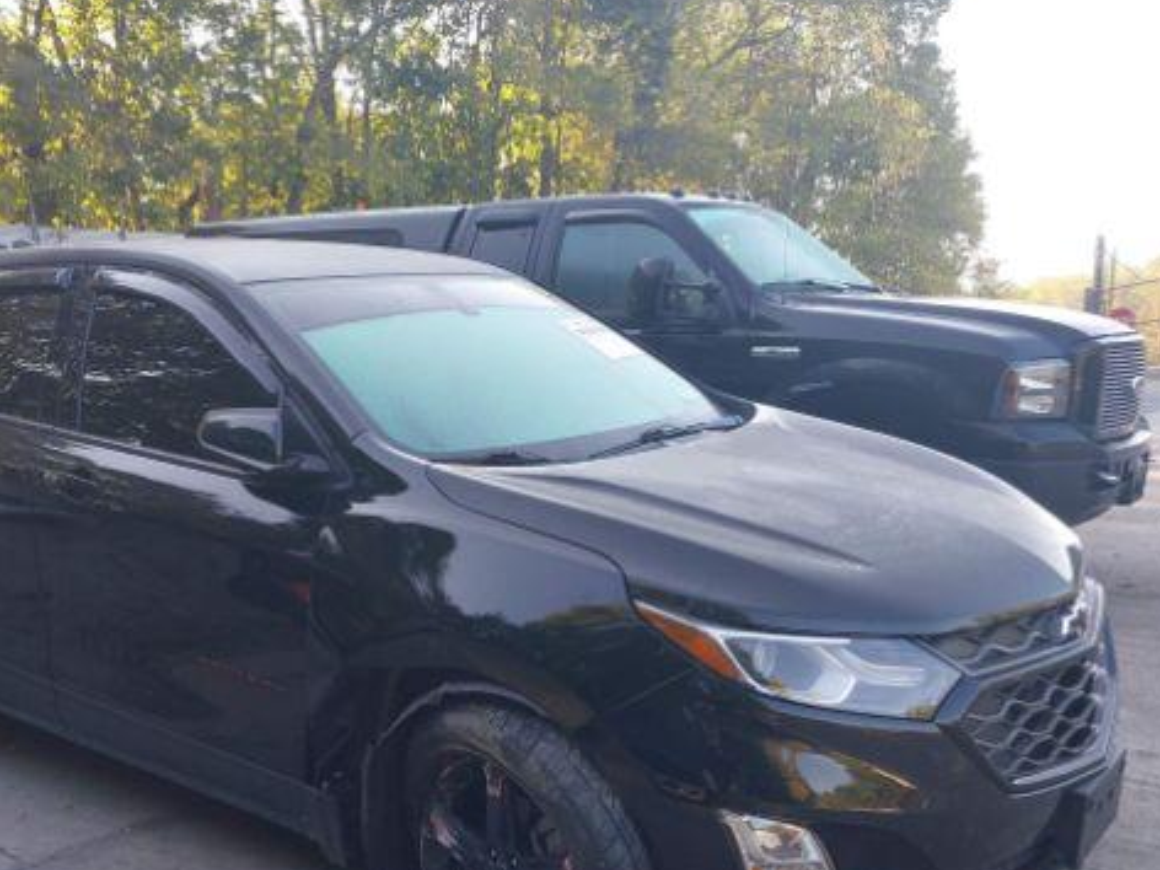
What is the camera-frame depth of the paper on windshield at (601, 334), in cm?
446.1
